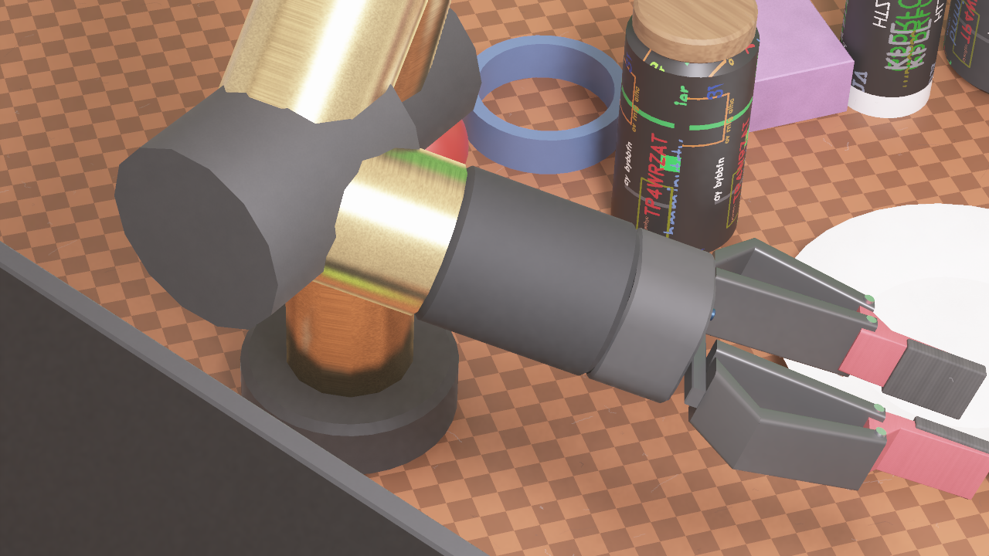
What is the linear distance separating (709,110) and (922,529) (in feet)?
0.771

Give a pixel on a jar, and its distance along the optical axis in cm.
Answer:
(685, 117), 144.3 cm

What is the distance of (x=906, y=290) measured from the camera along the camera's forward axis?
58.98 inches

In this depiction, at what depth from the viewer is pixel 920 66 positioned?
1.589 meters

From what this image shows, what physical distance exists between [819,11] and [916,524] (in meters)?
0.404

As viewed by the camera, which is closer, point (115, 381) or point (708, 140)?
point (115, 381)

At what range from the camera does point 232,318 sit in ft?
3.615

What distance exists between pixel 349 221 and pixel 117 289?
0.419m

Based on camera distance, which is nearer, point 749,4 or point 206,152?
point 206,152

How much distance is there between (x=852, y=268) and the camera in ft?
4.917

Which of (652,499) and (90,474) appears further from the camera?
(652,499)

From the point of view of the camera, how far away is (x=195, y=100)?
1598 mm

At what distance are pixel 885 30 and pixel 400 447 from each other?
1.259ft

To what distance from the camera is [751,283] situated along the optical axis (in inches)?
45.66

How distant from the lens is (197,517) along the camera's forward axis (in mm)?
841

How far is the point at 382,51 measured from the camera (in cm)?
109.7

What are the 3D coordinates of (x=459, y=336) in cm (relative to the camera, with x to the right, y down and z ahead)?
(-1.8, 3.0, 146.7)

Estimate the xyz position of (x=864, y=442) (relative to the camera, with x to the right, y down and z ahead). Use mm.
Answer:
(142, 64, 1107)
